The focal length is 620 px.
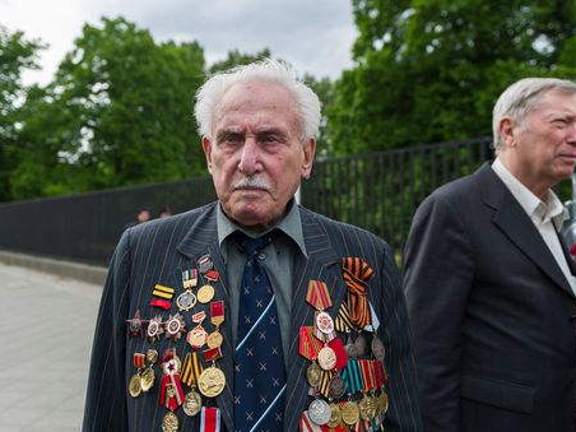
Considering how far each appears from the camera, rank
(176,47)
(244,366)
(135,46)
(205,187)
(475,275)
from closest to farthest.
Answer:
(244,366) < (475,275) < (205,187) < (135,46) < (176,47)

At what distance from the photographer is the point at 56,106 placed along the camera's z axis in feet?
105

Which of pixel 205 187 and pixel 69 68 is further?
pixel 69 68

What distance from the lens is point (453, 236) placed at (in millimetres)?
2379

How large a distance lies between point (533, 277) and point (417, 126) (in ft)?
58.0

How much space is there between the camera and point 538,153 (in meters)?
2.46

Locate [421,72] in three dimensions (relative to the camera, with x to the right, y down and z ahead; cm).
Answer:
(417, -451, 1954)

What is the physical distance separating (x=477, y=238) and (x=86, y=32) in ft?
110

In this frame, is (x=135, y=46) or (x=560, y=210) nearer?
(x=560, y=210)

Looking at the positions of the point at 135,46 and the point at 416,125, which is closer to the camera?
the point at 416,125

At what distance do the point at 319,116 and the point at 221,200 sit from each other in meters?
0.42

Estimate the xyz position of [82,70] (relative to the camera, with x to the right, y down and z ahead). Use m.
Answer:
(-10.45, -7.37, 31.15)

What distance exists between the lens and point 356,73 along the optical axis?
66.5ft

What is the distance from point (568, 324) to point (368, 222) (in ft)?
14.6

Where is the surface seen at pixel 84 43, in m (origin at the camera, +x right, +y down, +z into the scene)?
(-10.67, -9.03, 32.20)

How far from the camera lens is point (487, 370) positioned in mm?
2327

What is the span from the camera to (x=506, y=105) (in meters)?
2.58

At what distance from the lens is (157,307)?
174cm

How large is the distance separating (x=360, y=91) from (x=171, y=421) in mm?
19012

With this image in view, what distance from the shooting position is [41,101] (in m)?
34.1

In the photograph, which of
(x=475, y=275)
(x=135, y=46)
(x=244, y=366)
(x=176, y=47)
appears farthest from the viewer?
(x=176, y=47)

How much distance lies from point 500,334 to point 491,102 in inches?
641

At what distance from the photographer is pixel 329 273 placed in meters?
1.81
